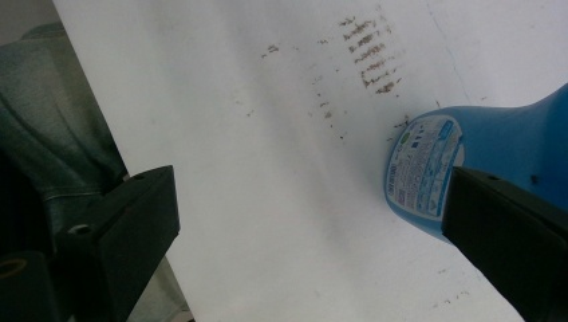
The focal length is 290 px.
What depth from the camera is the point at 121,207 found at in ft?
0.230

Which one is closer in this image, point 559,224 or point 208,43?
point 559,224

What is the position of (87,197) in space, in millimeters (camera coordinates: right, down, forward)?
(-260, 50, 385)

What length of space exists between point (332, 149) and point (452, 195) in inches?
6.36

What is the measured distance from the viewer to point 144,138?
0.840ft

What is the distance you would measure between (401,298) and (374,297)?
24mm

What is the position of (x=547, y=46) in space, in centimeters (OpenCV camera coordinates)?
(22.3, -9.7, 24.5)

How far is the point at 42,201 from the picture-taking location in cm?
35.2

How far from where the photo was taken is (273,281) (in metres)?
0.259

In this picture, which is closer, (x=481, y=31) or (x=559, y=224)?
(x=559, y=224)

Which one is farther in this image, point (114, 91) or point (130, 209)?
point (114, 91)

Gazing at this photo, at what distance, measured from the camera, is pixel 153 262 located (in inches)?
3.14

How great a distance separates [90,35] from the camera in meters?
0.253

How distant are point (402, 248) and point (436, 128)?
118mm

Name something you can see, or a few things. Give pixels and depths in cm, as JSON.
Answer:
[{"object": "blue bottle", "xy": [497, 153], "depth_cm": 13.0}]

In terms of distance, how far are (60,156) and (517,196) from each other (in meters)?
0.461

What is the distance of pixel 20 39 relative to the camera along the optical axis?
36.7 cm

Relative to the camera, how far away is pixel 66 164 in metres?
0.376
